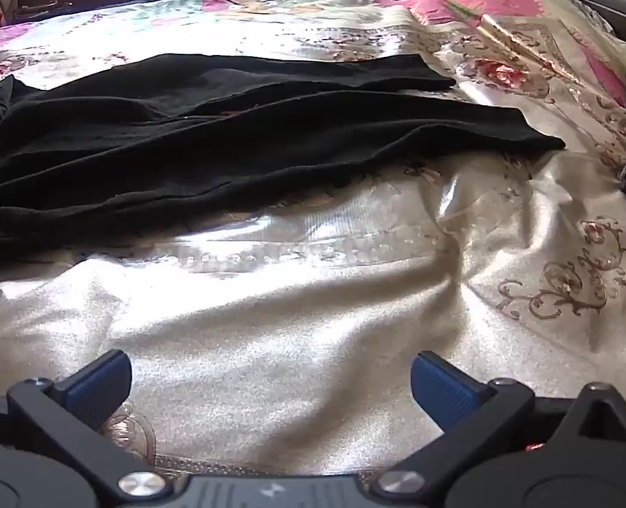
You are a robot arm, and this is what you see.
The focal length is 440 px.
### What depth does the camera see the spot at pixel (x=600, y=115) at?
About 56.0 centimetres

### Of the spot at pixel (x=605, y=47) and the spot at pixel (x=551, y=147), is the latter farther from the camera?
No

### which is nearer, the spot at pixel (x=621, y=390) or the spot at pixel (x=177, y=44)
The spot at pixel (x=621, y=390)

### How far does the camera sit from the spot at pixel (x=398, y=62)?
About 68.7 centimetres

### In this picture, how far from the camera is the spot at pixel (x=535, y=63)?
About 70.4 centimetres

